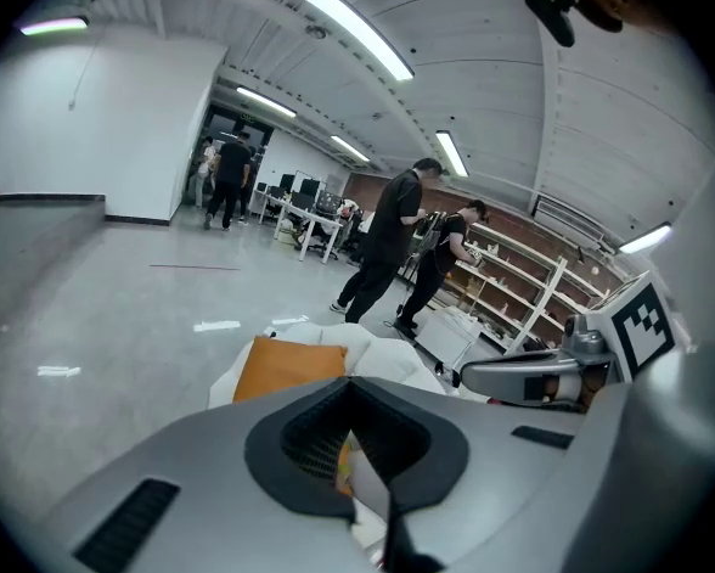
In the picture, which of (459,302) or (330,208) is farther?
(459,302)

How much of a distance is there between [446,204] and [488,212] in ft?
3.220

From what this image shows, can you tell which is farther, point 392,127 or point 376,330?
point 392,127

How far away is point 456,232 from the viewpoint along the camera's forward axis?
5.226 ft

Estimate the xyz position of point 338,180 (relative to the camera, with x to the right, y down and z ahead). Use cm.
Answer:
(-59.3, -349.3, 553.5)

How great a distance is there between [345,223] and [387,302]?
184.1 centimetres

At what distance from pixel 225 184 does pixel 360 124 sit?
293.4 cm

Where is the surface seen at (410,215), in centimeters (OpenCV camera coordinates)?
(35.6, -47.2, 116.6)

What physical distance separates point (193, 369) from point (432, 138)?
427.4cm

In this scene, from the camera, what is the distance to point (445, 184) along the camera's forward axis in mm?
4012

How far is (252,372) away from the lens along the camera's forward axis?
1.665 ft

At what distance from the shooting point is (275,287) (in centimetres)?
181.6

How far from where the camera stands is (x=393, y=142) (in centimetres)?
345.1

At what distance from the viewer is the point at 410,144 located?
3.201 meters

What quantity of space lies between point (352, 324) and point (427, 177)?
123.9 centimetres

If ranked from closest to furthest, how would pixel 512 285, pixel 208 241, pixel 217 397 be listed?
pixel 217 397, pixel 208 241, pixel 512 285

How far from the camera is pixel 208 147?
2.617 metres

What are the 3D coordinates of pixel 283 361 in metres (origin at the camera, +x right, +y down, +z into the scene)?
(-0.253, 0.262, 0.579)

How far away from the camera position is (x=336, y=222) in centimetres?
296.5

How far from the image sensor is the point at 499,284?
2.973m

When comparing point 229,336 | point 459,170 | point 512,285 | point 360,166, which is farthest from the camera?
point 360,166

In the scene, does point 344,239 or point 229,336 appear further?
point 344,239

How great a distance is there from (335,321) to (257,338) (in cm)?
110.0
